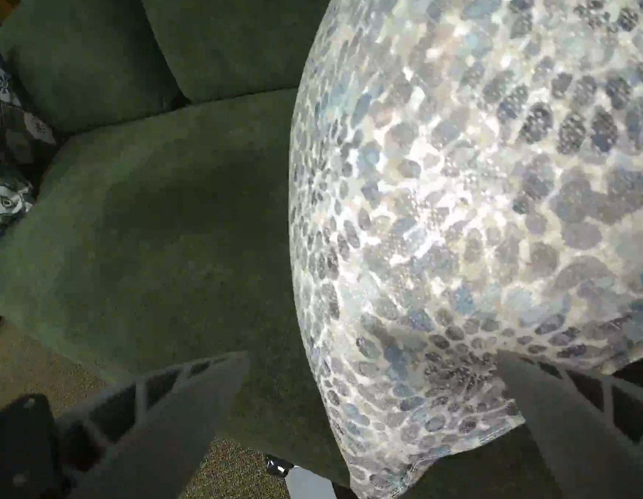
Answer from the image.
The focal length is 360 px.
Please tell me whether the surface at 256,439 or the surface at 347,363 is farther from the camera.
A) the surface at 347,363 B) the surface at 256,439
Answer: B) the surface at 256,439
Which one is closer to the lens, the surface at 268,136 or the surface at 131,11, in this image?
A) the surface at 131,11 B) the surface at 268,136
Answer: B) the surface at 268,136
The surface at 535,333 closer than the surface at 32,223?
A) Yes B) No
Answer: A) Yes
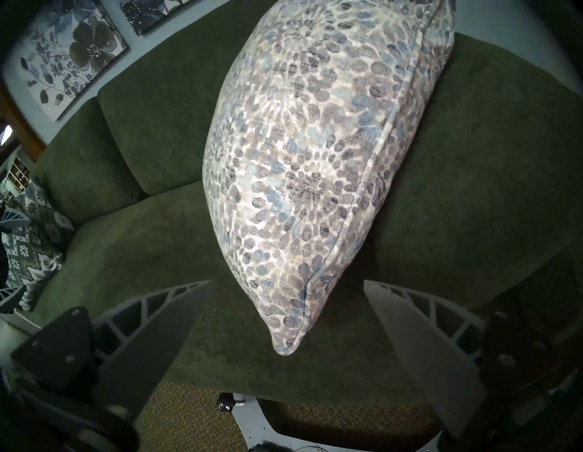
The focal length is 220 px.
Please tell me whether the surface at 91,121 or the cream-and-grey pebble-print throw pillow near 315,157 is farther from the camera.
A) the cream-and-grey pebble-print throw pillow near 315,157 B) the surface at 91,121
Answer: B) the surface at 91,121
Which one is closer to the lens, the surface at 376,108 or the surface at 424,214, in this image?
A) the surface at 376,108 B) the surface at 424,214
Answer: A) the surface at 376,108
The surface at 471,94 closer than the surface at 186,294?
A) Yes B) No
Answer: B) No
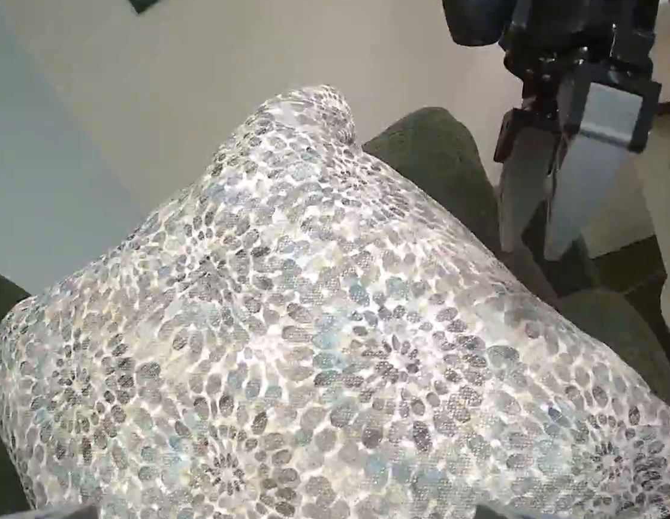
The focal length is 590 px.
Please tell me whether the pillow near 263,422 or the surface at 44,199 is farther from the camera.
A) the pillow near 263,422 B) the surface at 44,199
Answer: B) the surface at 44,199
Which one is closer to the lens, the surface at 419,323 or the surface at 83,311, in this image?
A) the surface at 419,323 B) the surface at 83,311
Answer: A) the surface at 419,323
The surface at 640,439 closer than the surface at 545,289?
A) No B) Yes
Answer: B) Yes
